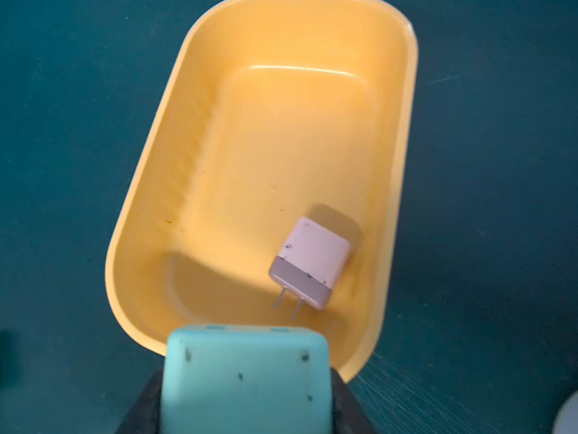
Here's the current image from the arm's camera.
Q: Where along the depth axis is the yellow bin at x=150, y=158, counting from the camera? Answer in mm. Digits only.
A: 216
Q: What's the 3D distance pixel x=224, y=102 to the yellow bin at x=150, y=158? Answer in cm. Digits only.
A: 10.5
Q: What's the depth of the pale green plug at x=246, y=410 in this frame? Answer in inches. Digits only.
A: 3.2
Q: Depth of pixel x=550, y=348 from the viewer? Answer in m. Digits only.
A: 0.235
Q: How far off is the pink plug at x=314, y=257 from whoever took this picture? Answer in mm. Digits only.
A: 228
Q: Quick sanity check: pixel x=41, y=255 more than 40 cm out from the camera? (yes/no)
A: no
